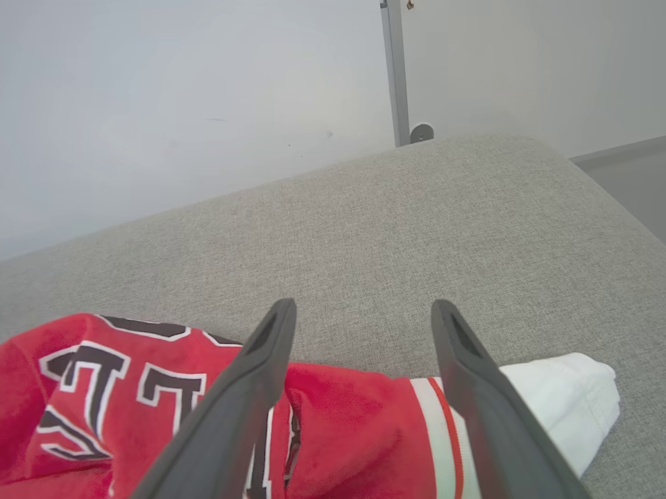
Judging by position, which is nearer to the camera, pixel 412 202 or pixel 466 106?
pixel 412 202

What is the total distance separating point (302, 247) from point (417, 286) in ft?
0.349

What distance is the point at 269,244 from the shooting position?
0.311 metres

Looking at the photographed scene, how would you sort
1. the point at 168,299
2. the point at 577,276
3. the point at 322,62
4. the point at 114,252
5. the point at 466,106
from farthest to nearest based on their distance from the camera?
the point at 466,106 > the point at 322,62 > the point at 114,252 > the point at 168,299 > the point at 577,276

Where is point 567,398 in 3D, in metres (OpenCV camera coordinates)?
(0.112, 0.072, 0.155)

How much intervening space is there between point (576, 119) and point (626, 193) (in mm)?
177

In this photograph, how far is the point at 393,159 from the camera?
14.78 inches

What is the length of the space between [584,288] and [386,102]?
38.4 cm

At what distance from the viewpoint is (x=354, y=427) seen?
0.159m

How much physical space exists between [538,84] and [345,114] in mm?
349

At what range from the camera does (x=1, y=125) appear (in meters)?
0.459

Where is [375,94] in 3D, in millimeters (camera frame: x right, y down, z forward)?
(62, -224, 492)

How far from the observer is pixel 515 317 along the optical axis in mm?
217

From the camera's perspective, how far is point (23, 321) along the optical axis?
31.7cm

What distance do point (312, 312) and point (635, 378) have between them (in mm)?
201

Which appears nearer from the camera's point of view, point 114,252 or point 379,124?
point 114,252

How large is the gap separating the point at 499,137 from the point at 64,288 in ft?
1.557

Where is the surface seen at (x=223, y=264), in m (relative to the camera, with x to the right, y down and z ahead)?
(-0.095, 0.013, 0.305)

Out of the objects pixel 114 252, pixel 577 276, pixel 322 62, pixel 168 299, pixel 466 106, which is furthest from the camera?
pixel 466 106

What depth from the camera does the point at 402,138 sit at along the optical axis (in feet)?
1.857

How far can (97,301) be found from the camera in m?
0.309

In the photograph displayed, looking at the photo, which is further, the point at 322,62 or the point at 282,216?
the point at 322,62

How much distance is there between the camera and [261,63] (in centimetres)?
44.4
